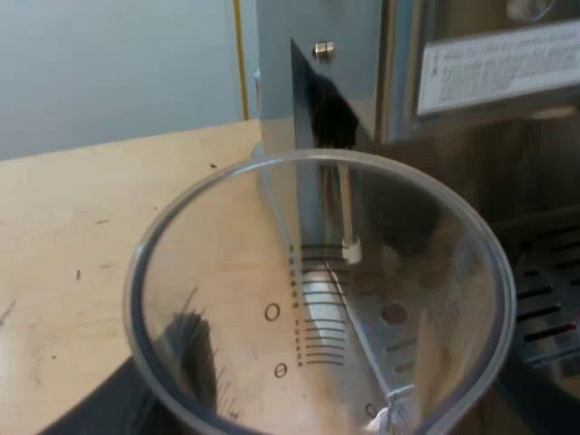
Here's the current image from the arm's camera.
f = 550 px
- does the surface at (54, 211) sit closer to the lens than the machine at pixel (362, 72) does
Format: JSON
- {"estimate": false}
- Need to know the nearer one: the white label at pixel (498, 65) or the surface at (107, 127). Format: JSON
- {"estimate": "white label at pixel (498, 65)"}
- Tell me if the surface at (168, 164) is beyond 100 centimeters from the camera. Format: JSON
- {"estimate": false}
